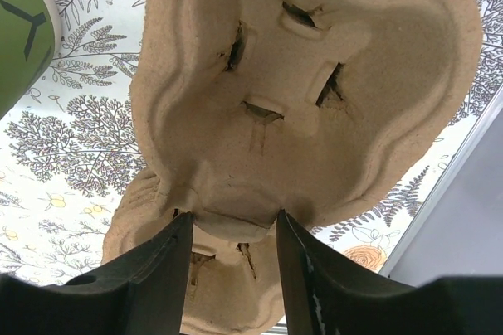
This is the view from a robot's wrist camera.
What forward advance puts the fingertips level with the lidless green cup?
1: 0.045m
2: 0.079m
1

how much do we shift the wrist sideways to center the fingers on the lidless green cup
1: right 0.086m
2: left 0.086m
2

